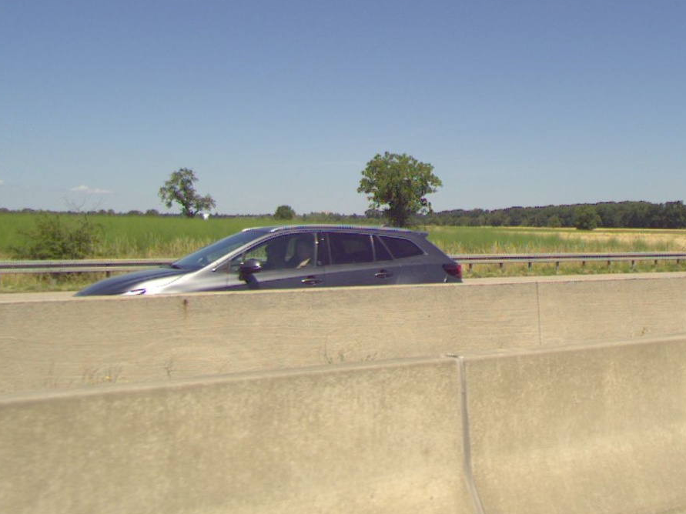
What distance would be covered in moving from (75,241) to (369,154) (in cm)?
4797

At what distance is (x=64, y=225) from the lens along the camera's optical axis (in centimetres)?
2639

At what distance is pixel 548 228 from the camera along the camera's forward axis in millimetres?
49692

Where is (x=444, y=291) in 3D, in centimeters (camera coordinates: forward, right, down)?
(599, 81, 26)

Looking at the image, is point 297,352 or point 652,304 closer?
point 297,352

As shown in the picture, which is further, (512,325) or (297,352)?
(512,325)

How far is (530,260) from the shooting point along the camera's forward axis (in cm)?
976

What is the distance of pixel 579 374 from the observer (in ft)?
12.1

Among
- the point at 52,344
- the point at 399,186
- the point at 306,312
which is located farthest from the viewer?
the point at 399,186

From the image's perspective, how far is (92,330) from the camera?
15.9 ft

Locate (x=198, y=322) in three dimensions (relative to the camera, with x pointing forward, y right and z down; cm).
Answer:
(513, -94, 40)

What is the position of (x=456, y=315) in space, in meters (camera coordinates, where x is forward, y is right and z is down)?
(6.01, 0.91, 0.44)

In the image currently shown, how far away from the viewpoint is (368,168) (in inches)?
2694

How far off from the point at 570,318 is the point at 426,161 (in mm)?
65713

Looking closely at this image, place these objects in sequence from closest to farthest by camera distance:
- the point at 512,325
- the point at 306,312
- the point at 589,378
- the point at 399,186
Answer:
1. the point at 589,378
2. the point at 306,312
3. the point at 512,325
4. the point at 399,186

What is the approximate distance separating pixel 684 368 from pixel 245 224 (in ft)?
110

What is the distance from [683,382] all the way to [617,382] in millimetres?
506

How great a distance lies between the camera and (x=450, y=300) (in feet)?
19.7

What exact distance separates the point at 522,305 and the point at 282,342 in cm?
216

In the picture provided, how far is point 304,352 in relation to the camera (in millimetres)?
5422

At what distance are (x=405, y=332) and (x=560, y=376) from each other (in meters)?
2.25

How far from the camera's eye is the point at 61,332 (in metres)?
4.77

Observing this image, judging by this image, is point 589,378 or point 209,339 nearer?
point 589,378
